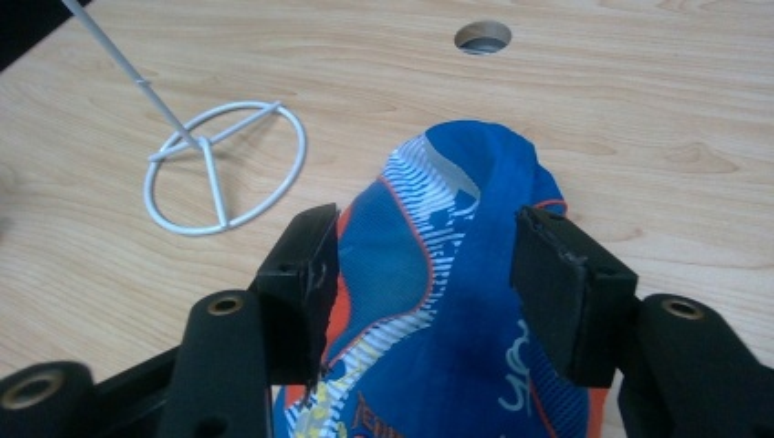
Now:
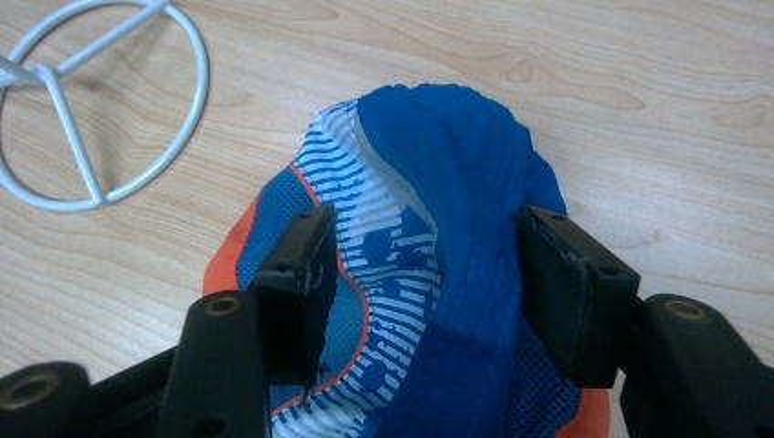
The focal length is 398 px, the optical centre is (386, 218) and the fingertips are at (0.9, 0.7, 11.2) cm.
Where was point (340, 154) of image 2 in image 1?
[412, 169]
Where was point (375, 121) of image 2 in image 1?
[438, 137]
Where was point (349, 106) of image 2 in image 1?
[420, 138]
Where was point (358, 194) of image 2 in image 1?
[424, 192]
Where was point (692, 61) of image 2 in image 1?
[644, 125]
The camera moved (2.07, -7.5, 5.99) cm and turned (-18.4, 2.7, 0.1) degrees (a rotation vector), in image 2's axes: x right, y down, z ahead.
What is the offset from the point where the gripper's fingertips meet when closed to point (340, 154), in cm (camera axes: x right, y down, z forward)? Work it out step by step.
Match in image 1: (412, 169)
Lens distortion: small
Corrected for the turn = (412, 169) rotated by (18.4, -2.7, -0.1) degrees = (394, 29)
Disparity in y = 29 − 154 = -125 px
Pixels from centre = 29 − 218 = -189 px
Depth = (focal length × move down − pixels from centre × move ahead) ÷ disparity = (398 × (-7.5) − (-189) × 5.99) ÷ (-125) = (-2985 − (-1132.11)) ÷ (-125) = -1852.89 ÷ (-125) = 14.8 cm
Right of the camera = (x − centre x) × depth ÷ focal length = (340 − 386) × 14.8 ÷ 398 = -1.7 cm
Down from the camera = (y − centre y) × depth ÷ focal length = (154 − 218) × 14.8 ÷ 398 = -2.4 cm
From the fingertips = (right, down, depth) − fingertips = (-1.7, -2.4, 14.8) − (0.9, 0.7, 11.2) = (-2.6, -3.1, 3.6) cm
Between the fingers? no
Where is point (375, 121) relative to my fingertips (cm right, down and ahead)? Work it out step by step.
Match in image 1: (438, 137)
Lens distortion: small
Corrected for the turn = (438, 137) rotated by (18.4, -2.7, -0.1) degrees = (424, -10)
Disparity in y = -10 − 121 = -131 px
Pixels from centre = -10 − 218 = -228 px
Depth = (focal length × move down − pixels from centre × move ahead) ÷ disparity = (398 × (-7.5) − (-228) × 5.99) ÷ (-131) = (-2985 − (-1365.72)) ÷ (-131) = -1619.28 ÷ (-131) = 12.4 cm
Right of the camera = (x − centre x) × depth ÷ focal length = (375 − 386) × 12.4 ÷ 398 = -0.3 cm
Down from the camera = (y − centre y) × depth ÷ focal length = (121 − 218) × 12.4 ÷ 398 = -3.0 cm
From the fingertips = (right, down, depth) − fingertips = (-0.3, -3.0, 12.4) − (0.9, 0.7, 11.2) = (-1.2, -3.7, 1.2) cm
Between the fingers? no
